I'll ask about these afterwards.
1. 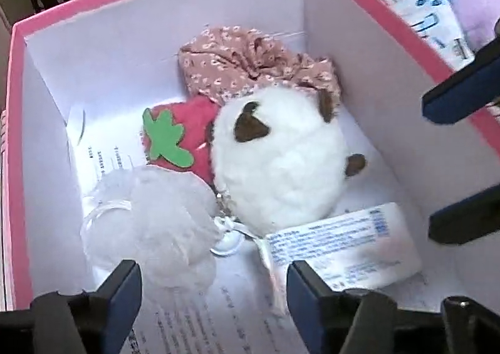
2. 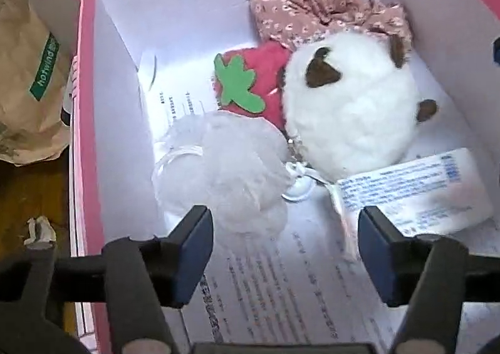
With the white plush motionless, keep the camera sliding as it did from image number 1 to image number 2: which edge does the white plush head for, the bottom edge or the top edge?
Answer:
the top edge
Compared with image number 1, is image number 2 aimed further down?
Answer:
yes
